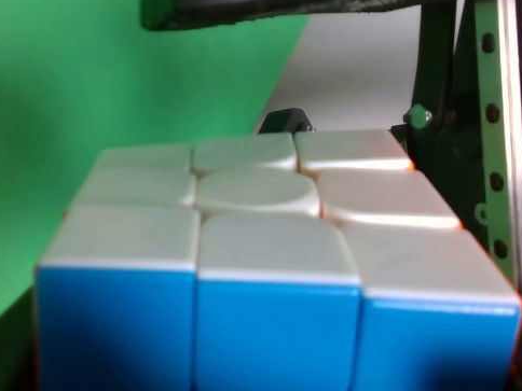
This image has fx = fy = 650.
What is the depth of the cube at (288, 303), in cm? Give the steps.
Physical size ≈ 1.7 cm
Edge pixels: (195, 301), (358, 306)
Size in pixels = √((358 - 195)² + (306 - 301)²) = 163 px
Depth = focal length · physical size / size in pixels = 650 · 1.7 / 163 = 6.8 cm
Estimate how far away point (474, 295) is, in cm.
6.8
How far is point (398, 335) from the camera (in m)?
0.07
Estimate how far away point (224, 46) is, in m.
0.49
